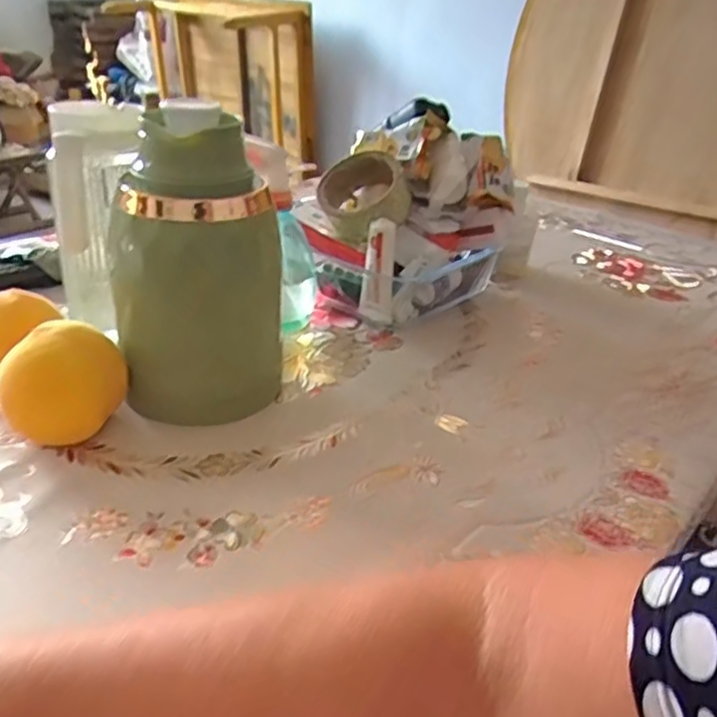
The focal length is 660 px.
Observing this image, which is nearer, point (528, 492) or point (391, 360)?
point (528, 492)

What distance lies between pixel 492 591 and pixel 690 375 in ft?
1.604

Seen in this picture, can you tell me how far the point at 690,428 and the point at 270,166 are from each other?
0.420 metres

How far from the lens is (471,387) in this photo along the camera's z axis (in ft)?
1.925

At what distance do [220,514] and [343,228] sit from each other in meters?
0.331

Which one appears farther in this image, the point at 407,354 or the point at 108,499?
the point at 407,354

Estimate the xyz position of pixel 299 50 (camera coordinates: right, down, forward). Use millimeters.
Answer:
(-215, -1120, 2415)

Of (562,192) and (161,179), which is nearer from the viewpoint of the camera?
(161,179)

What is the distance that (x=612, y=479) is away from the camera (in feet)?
1.600

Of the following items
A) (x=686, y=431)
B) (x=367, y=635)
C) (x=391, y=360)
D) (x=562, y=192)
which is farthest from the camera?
(x=562, y=192)

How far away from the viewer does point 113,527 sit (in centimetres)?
41.2

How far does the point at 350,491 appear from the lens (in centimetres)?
46.0

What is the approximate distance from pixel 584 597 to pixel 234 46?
266.7 centimetres

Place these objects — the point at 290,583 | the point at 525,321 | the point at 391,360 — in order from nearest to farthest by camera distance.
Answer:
the point at 290,583
the point at 391,360
the point at 525,321

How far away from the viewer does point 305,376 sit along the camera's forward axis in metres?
0.585

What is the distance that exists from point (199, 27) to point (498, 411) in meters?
2.523

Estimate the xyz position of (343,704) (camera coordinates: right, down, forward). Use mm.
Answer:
(-5, 119, 229)

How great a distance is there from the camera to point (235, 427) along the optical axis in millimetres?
512

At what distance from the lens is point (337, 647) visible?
23.5cm

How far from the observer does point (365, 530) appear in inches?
16.76

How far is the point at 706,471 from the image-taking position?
510mm

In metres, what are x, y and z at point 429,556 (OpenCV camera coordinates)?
(0.044, 0.121, 0.407)

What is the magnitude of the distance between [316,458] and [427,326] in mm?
246
